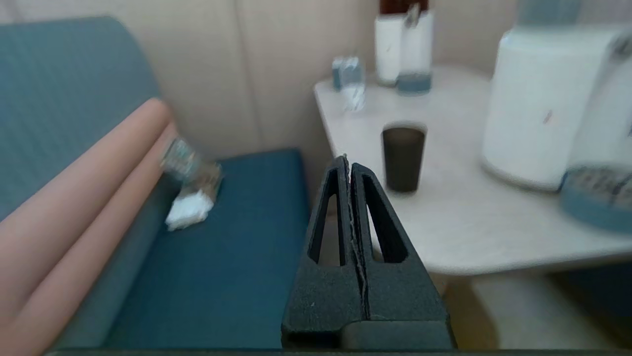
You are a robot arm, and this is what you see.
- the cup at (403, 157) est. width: 2.6 in
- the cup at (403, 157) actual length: 5.1 in
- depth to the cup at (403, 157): 21.6 in
